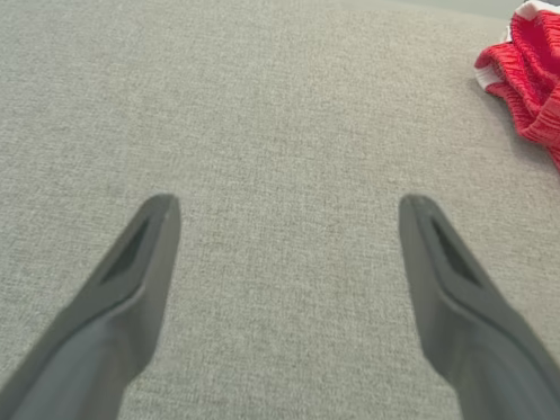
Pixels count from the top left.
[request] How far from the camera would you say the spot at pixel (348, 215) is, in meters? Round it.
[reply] 0.25
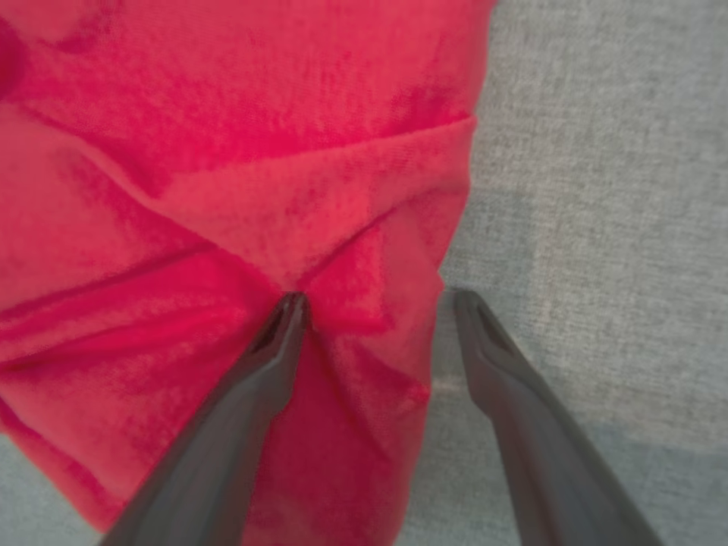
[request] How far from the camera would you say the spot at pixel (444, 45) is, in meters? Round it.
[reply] 0.09
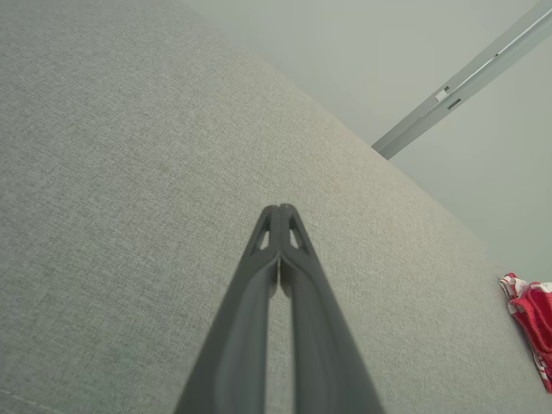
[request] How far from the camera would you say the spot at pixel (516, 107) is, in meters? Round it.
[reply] 0.69
